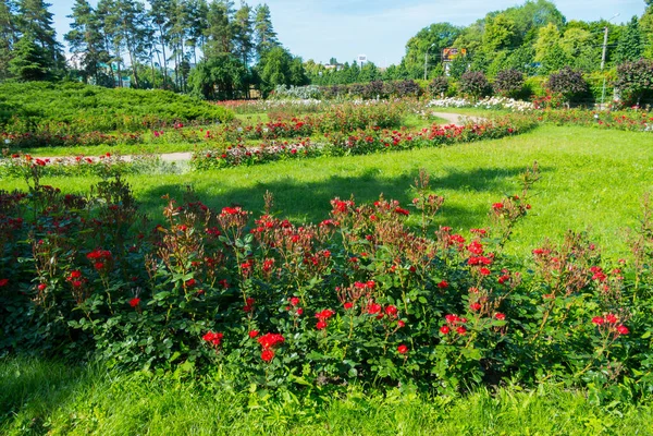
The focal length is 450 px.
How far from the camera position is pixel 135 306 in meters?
2.30

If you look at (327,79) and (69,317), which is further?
(327,79)

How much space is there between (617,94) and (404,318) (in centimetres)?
2304

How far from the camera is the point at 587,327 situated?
2424 mm

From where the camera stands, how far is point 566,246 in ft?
7.85

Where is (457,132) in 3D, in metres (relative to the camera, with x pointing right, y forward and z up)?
(3.25, 11.09, 2.12)

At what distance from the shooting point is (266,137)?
36.3ft

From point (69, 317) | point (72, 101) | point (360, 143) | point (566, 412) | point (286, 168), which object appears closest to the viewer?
point (566, 412)

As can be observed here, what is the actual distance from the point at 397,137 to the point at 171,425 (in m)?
8.81

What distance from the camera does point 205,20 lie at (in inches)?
1831

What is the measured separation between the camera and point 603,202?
5.64 metres

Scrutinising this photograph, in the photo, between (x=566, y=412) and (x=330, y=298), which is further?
(x=330, y=298)

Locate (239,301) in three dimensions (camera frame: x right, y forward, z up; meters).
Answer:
(-0.51, 2.62, -0.49)

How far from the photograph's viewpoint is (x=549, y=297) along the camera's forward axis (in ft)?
7.29

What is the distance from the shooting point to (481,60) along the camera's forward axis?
36188mm

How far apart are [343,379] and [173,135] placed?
1132 cm

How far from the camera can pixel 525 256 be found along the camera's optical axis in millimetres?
3928

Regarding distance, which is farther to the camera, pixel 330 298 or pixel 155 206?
pixel 155 206

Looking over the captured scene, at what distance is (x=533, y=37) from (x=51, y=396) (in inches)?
2891

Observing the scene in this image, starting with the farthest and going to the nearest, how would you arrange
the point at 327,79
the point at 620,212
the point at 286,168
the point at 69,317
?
1. the point at 327,79
2. the point at 286,168
3. the point at 620,212
4. the point at 69,317

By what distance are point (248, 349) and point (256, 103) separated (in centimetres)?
2332

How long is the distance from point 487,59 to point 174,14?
31226 mm

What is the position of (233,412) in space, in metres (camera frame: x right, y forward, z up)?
(-0.43, 2.05, -0.89)
